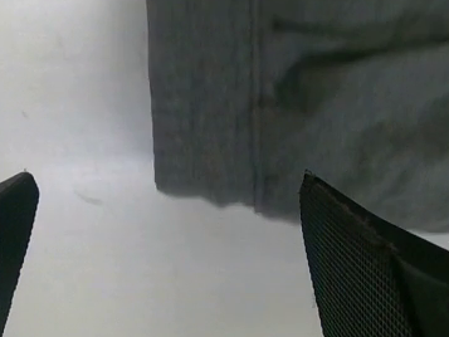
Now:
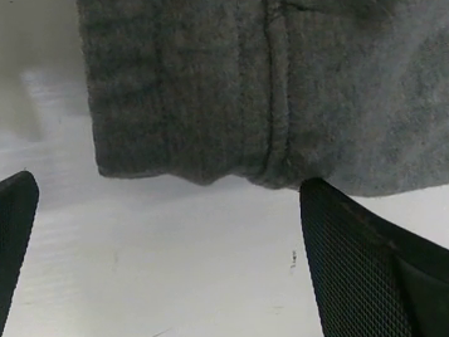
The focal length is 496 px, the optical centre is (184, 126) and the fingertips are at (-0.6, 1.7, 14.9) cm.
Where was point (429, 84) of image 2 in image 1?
[369, 155]
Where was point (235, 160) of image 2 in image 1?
[234, 188]
